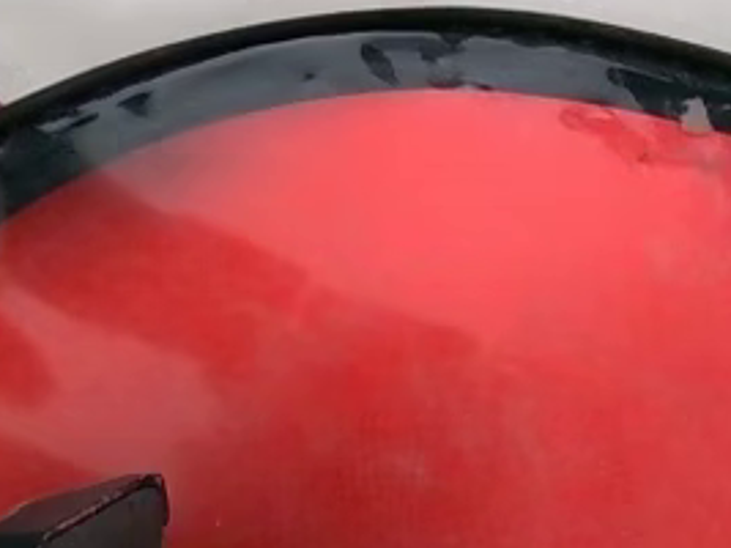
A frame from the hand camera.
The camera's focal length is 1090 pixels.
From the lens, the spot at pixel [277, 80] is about 6.4 inches away.
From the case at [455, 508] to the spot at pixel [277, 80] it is 3.0 inches.
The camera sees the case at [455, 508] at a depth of 4.4 inches.
